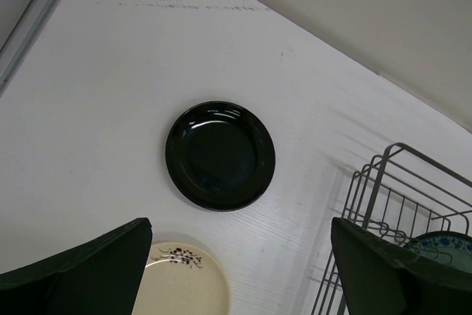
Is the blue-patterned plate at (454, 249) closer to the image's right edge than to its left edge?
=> Yes
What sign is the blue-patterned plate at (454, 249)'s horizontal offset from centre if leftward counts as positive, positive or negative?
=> Negative
